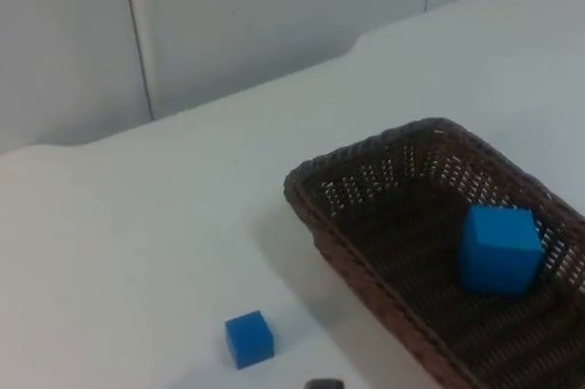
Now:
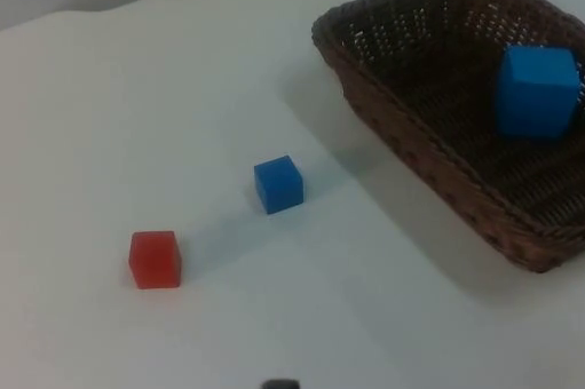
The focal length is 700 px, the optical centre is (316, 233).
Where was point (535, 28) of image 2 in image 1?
[497, 183]
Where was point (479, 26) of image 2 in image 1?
[443, 176]
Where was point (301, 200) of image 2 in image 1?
[272, 354]
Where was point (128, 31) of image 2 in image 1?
[103, 167]
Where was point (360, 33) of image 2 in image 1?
[330, 184]
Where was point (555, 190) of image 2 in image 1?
[520, 349]
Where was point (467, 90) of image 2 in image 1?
[433, 240]
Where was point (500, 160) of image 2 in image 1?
[466, 316]
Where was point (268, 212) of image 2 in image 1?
[238, 366]
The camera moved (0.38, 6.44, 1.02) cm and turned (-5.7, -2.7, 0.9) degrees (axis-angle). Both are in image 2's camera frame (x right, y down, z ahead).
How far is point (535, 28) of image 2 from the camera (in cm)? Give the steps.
Match in image 1: (497, 183)
Lens distortion: small
Corrected for the turn = (497, 183) rotated by (5.7, 2.7, -0.9) degrees = (534, 108)
Parallax in y = 108 - 28 = 80 px
Pixels from centre = 108 - 233 = -125 px
Depth = (focal length * move down - pixels from centre * move ahead) / parallax = (700 * 6.44 - (-125) * 1.02) / 80 = (4508 - (-127.5)) / 80 = 4635.5 / 80 = 57.9 cm
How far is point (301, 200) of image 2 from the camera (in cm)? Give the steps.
Match in image 1: (272, 354)
Lens distortion: small
Corrected for the turn = (272, 354) rotated by (5.7, 2.7, -0.9) degrees = (307, 284)
Parallax in y = 284 - 200 = 84 px
Pixels from centre = 284 - 233 = 51 px
Depth = (focal length * move down - pixels from centre * move ahead) / parallax = (700 * 6.44 - 51 * 1.02) / 84 = (4508 - 52.02) / 84 = 4455.98 / 84 = 53.0 cm
